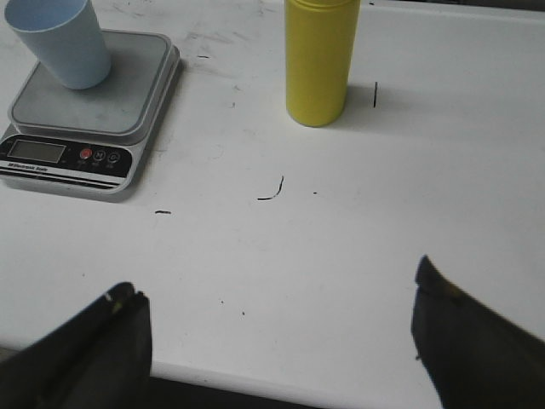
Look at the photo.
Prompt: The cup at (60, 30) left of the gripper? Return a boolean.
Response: true

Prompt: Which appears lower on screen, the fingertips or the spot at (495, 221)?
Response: the fingertips

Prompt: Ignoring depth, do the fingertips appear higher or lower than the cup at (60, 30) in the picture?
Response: lower

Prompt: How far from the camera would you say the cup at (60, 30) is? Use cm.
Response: 36.6

